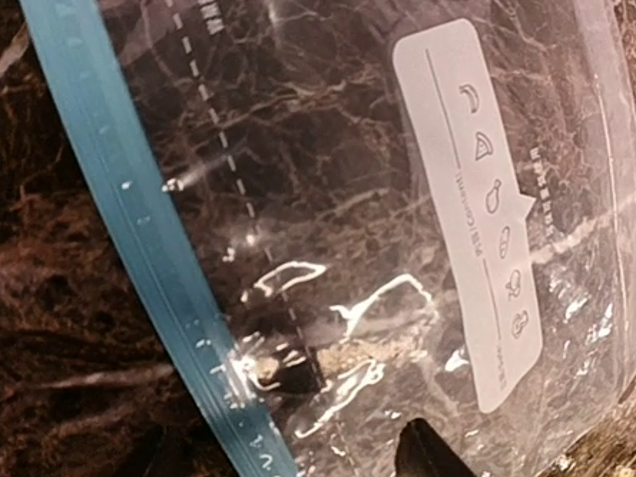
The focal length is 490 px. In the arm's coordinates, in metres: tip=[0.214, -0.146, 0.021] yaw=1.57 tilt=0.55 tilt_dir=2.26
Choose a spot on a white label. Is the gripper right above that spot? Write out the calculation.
White label: pixel (486, 212)
Going straight down, the gripper lands at: (266, 418)
Error right in the picture ≈ 0.065 m
Error up in the picture ≈ 0.043 m
Picture right, in the arm's axes = (cos(yaw), sin(yaw)) = (cos(1.57), sin(1.57)) = (0.001, 1.000)
Picture up, in the arm's axes = (-sin(yaw), cos(yaw)) = (-1.000, 0.001)
Move = error right × picture right + error up × picture up = 0.065 × (0.001, 1.000) + 0.043 × (-1.000, 0.001) = (-0.043, 0.065) m
Goal = tip + move = (0.214, -0.146) + (-0.043, 0.065) = (0.171, -0.081) m
Length of the move = √((-0.043)² + 0.065²) = 0.078 m
Lined up (within 0.02 m)? 0.078 ≥ 0.02, so no
